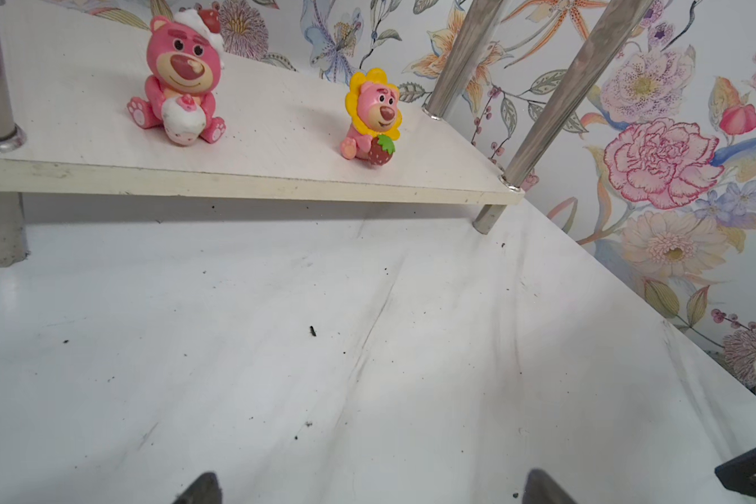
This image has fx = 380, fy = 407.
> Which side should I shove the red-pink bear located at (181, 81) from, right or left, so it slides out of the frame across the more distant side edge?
Left.
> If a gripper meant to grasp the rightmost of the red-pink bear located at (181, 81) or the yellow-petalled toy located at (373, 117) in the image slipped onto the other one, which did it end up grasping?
The red-pink bear.
